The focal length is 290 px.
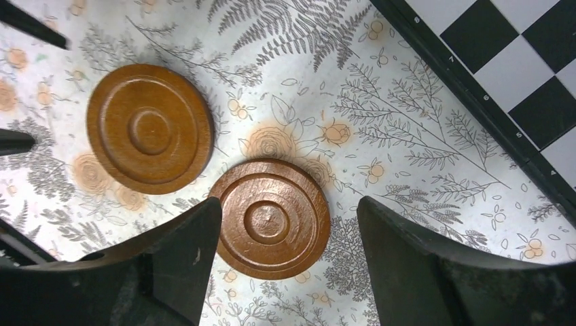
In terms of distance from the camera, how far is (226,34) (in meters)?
0.23

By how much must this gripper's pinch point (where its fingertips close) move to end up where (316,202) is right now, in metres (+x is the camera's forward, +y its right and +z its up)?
(0.092, 0.022, -0.011)

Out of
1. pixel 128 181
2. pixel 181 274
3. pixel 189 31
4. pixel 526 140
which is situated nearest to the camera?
pixel 181 274

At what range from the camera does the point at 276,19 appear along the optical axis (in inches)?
8.76

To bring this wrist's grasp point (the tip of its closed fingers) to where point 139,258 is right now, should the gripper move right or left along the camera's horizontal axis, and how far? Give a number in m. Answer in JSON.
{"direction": "left", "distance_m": 0.037}

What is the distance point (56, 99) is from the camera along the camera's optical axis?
26.0 centimetres

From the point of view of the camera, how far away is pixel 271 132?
9.57 inches

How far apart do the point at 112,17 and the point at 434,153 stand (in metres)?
0.28

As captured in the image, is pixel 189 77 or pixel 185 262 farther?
pixel 189 77

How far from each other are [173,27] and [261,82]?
0.08m

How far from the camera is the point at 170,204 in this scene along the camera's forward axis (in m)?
0.27

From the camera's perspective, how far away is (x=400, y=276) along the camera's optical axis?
9.2cm

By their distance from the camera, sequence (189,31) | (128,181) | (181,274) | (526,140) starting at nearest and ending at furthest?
(181,274) → (526,140) → (189,31) → (128,181)

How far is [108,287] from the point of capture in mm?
59

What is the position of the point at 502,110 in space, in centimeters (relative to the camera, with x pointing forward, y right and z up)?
(19.9, 14.5, 3.8)

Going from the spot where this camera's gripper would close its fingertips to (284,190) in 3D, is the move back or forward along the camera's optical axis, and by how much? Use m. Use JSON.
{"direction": "forward", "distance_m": 0.093}

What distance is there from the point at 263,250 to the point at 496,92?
0.705 feet

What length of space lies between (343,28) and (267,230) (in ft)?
0.57

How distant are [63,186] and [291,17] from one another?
0.26 meters

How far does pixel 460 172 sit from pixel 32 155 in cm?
38.4

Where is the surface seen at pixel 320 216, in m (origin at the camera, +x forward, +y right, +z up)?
(0.243, 0.024, -0.041)

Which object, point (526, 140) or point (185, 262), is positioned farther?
point (526, 140)

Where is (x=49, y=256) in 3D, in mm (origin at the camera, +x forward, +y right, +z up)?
(302, -251, -94)

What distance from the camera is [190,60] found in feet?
0.78

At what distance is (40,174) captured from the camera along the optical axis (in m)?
0.28

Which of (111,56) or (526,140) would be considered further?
(111,56)

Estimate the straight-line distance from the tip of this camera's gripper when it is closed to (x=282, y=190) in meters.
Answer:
0.09
